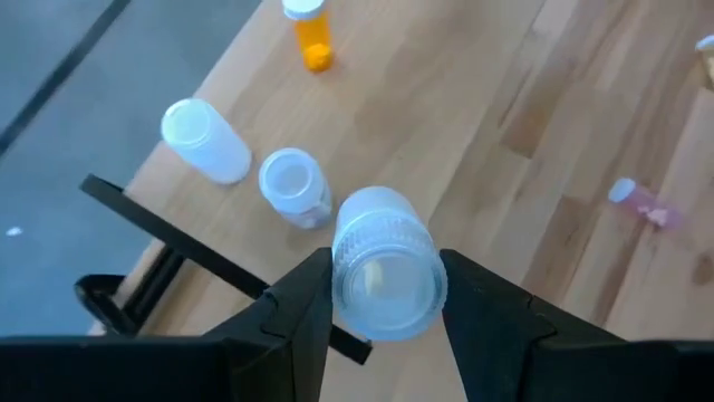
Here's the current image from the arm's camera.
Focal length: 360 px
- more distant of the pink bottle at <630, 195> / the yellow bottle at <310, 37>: pink bottle
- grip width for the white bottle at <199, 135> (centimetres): 3.3
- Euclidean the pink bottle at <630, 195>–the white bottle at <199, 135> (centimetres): 40.6
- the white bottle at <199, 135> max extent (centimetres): 6.3
